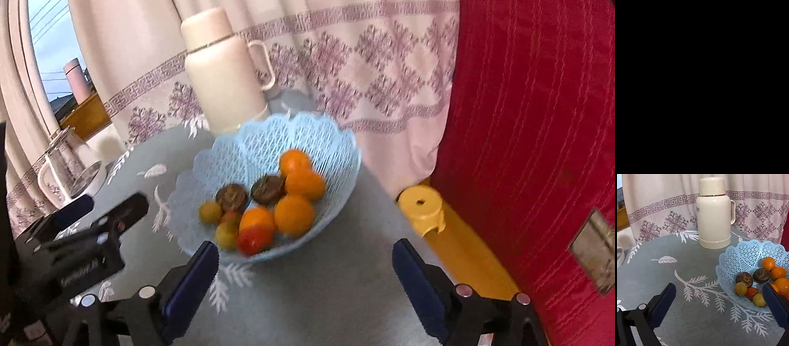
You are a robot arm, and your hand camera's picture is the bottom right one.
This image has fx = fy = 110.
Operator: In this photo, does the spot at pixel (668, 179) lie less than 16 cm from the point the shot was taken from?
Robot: No.
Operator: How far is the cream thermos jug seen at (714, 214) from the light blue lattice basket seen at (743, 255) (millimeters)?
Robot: 153 mm.
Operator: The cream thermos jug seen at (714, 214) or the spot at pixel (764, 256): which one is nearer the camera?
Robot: The spot at pixel (764, 256).
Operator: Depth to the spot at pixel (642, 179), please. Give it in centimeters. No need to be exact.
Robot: 35 cm.
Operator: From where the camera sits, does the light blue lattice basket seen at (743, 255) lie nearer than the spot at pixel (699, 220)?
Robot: Yes.
